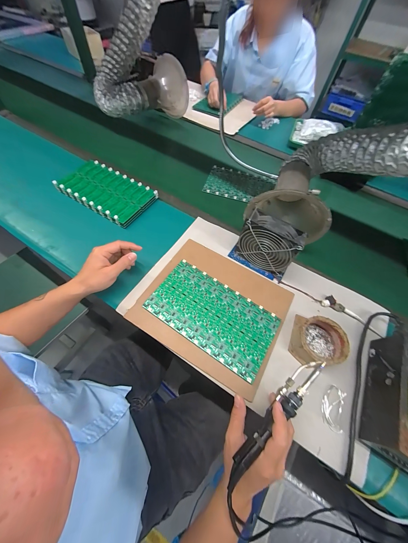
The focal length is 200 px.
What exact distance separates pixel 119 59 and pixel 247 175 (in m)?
0.556

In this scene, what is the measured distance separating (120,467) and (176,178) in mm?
686

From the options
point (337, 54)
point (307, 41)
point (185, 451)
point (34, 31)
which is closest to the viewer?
point (185, 451)

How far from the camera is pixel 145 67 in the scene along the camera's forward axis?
810 millimetres

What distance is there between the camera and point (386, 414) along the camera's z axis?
0.289 meters

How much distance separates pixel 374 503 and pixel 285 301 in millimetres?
323

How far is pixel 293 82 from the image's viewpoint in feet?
2.818

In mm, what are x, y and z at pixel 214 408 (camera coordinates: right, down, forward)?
(27, 366, 524)

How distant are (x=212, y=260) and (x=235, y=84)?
98.7cm

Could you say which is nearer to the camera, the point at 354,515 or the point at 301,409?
the point at 301,409

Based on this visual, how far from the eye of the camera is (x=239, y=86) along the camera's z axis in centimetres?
93.5

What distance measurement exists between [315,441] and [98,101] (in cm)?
102.3

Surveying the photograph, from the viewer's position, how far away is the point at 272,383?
0.359 metres

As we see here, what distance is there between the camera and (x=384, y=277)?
1.610 ft

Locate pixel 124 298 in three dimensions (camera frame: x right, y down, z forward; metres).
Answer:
(-0.169, 0.057, 0.418)

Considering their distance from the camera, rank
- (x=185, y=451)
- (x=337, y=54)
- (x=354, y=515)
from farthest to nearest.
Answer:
(x=337, y=54) → (x=354, y=515) → (x=185, y=451)

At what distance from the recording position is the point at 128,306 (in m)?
0.407

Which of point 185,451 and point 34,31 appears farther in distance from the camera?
point 34,31

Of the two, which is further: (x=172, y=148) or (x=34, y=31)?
(x=34, y=31)

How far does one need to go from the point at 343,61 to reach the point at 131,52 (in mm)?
1742

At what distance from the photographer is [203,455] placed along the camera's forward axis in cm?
45.0

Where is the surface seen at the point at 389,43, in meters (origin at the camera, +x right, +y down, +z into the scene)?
(1.310, -1.609, 1.385)

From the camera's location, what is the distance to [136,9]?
0.589m
